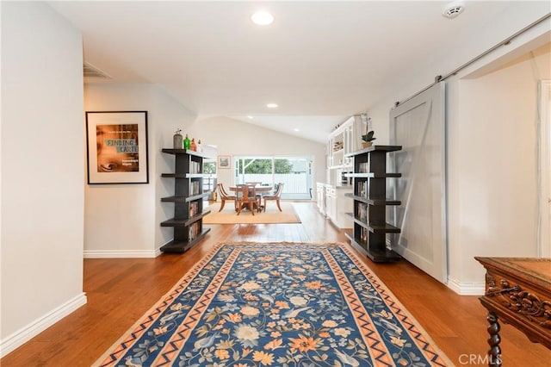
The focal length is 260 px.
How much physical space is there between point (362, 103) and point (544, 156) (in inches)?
99.1

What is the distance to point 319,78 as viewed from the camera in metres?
3.18

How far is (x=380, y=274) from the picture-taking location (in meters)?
2.76

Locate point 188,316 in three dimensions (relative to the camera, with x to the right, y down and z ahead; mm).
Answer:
(-638, 971, 1899)

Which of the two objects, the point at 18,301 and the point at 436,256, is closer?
the point at 18,301

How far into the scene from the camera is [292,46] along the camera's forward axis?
2.36m

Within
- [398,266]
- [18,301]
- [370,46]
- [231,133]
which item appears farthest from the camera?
[231,133]

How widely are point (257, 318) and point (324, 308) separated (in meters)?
0.52

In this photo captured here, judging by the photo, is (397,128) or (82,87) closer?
(82,87)

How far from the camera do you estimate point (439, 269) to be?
250 cm

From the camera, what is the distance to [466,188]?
228cm

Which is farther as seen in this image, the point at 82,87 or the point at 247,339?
the point at 82,87

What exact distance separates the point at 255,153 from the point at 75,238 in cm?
872

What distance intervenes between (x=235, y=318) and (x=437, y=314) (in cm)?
150

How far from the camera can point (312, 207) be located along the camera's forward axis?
8.48 meters

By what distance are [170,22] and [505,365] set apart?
121 inches

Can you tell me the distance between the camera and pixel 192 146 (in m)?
3.98

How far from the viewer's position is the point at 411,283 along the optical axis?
8.34 ft

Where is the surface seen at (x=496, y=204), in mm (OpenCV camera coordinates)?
(1922, 184, 2264)

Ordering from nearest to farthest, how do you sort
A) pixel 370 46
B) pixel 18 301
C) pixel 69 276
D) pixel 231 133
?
pixel 18 301
pixel 69 276
pixel 370 46
pixel 231 133

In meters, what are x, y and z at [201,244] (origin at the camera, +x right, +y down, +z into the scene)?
(-1.14, 0.94, 4.04)

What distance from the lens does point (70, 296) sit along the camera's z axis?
1995 mm

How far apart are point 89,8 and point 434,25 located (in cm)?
254
